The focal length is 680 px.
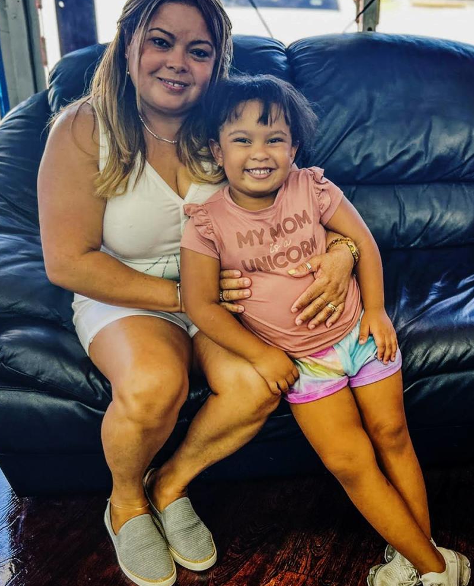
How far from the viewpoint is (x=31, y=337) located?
162 cm

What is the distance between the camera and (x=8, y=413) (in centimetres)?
157

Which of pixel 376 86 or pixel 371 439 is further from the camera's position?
pixel 376 86

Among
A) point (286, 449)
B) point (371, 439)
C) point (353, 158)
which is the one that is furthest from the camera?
point (353, 158)

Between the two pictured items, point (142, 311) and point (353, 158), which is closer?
point (142, 311)

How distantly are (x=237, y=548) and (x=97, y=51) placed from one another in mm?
1511

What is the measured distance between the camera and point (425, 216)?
2193 millimetres

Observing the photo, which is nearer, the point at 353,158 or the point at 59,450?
the point at 59,450

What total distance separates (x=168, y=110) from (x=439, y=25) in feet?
27.9

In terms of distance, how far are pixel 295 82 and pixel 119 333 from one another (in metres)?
1.13

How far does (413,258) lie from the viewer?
2132 mm

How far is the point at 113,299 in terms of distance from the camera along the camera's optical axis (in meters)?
1.53

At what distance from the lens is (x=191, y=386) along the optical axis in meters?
1.56

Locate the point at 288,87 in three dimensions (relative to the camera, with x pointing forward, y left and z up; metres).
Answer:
(1.50, -0.11, 0.45)

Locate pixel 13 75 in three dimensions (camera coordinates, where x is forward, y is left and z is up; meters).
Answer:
(2.66, 0.87, 0.85)

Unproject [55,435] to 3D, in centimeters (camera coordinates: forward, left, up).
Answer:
(160, 42, -33)

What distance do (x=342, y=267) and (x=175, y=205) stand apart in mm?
399

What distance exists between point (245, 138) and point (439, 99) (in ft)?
3.44

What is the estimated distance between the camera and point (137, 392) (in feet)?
4.63

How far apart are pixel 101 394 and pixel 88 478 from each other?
0.30 meters

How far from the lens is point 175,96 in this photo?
58.8 inches

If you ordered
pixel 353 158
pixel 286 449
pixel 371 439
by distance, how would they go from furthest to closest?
1. pixel 353 158
2. pixel 286 449
3. pixel 371 439

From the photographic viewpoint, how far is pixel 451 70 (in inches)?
88.0
